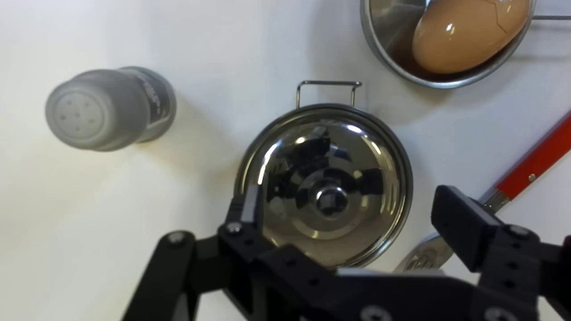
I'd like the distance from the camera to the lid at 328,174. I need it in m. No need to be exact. Roughly 0.18 metres.
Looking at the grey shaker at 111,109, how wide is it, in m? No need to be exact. Roughly 0.04 metres.
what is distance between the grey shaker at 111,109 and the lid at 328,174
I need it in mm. Roughly 107 millimetres.
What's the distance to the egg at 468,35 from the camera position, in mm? Roughly 165 millimetres.
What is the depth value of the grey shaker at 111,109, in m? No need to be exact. Roughly 0.14 metres.
